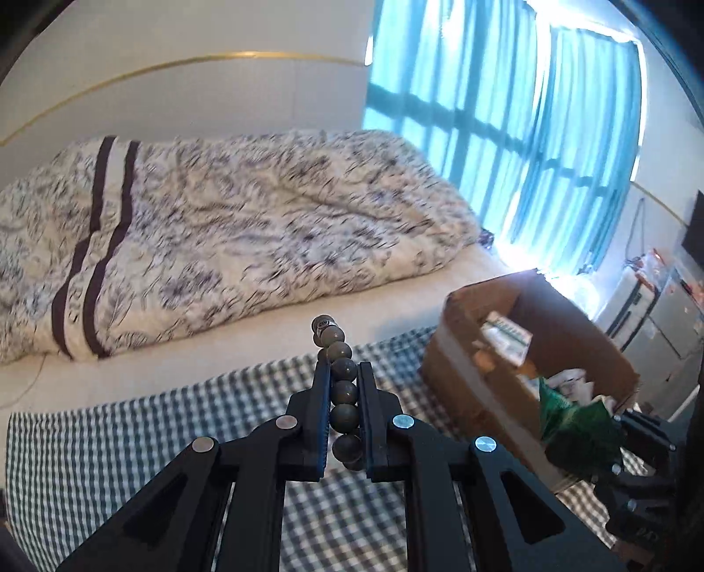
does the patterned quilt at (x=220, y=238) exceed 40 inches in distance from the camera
No
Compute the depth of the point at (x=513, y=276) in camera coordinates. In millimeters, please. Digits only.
333
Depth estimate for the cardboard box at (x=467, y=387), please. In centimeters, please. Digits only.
27.5
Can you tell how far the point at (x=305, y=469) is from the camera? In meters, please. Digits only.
0.063
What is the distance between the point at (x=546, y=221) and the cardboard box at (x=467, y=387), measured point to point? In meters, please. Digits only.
2.207
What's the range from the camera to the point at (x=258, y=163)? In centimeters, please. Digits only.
61.1
